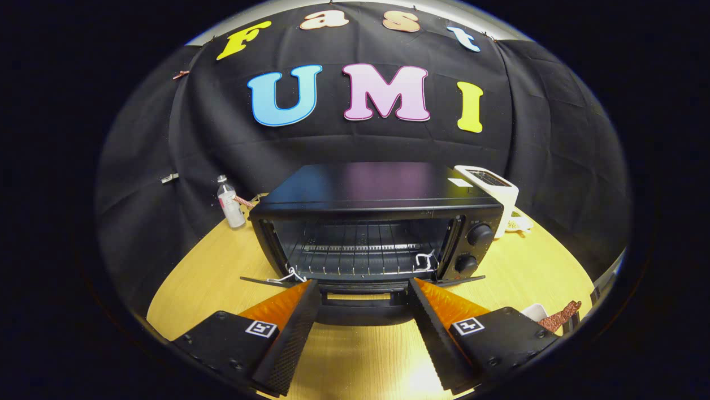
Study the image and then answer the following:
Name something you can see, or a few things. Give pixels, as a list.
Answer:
- wire rack (355, 254)
- white dish (533, 311)

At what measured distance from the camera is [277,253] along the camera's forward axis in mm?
237

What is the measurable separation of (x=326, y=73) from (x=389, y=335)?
0.91 meters

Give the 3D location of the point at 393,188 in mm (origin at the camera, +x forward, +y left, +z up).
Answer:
(239, -51, 18)

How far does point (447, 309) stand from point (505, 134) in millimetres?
1096

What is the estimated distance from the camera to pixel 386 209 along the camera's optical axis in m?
0.19

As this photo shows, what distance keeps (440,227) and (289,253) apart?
23.7cm

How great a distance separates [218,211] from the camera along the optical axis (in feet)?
2.28

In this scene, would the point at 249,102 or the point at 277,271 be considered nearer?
the point at 277,271

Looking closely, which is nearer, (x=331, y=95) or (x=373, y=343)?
(x=373, y=343)

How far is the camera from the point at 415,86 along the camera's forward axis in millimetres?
606

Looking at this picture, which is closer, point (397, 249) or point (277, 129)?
point (397, 249)

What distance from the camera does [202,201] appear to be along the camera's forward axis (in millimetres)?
628

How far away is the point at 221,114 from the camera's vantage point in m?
0.56

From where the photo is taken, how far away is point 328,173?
31.9cm

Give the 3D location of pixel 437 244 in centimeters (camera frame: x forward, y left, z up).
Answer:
(26.1, -12.9, -7.8)

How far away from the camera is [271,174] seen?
716 millimetres

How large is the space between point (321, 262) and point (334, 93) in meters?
0.68
